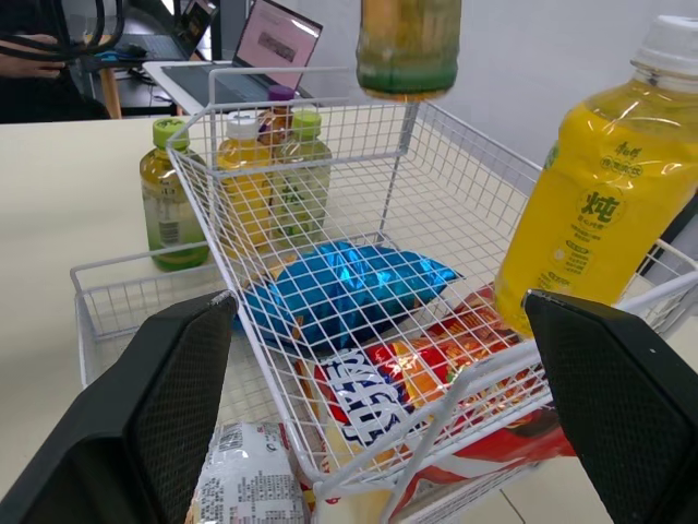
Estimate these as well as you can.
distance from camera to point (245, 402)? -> 32.9 cm
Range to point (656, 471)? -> 6.2 cm
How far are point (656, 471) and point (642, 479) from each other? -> 0.3 cm
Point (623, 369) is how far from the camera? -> 6.8 cm
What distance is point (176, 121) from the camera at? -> 36.5 cm
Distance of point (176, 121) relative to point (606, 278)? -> 34.3 cm
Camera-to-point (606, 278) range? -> 19.0 cm
